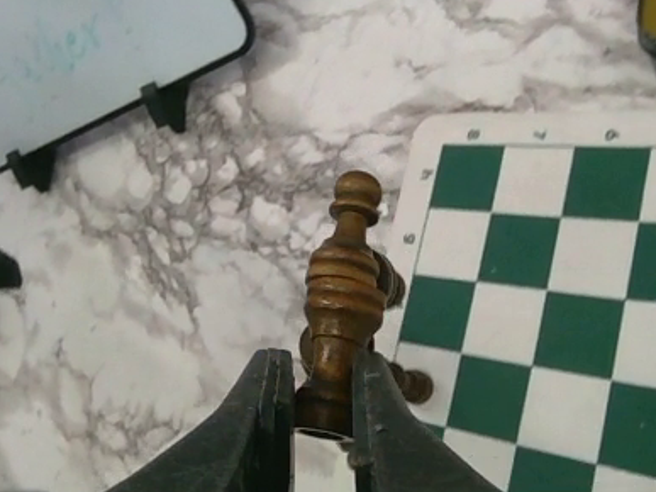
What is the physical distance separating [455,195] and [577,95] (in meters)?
0.080

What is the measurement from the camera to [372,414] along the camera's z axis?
0.103 m

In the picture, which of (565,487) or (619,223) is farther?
(619,223)

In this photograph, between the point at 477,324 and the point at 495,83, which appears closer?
the point at 477,324

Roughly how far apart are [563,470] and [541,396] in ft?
0.113

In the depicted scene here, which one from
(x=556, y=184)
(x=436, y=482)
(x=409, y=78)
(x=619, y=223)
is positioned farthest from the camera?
(x=409, y=78)

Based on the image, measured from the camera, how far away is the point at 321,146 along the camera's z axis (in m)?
0.462

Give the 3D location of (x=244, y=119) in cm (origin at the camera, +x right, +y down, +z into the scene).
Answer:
(-5.6, -8.6, 50.8)

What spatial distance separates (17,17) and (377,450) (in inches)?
20.76

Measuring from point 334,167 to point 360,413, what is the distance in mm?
351

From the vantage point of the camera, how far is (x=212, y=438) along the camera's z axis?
0.312ft

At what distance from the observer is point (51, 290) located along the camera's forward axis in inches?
22.52

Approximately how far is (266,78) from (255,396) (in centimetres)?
41.9

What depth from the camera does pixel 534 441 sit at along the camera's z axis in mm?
330

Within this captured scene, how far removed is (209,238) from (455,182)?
0.178 m

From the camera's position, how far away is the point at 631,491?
30.1 centimetres

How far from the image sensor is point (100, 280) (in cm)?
54.3

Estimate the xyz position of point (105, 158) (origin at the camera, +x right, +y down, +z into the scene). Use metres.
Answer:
(-0.173, -0.068, 0.585)

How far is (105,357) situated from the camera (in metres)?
0.515

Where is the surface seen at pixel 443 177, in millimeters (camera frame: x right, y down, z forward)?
(63, -37, 403)

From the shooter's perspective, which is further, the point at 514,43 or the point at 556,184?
the point at 514,43

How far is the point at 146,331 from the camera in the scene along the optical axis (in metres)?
0.499

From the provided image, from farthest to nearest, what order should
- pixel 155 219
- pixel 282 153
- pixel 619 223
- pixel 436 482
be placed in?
1. pixel 155 219
2. pixel 282 153
3. pixel 619 223
4. pixel 436 482
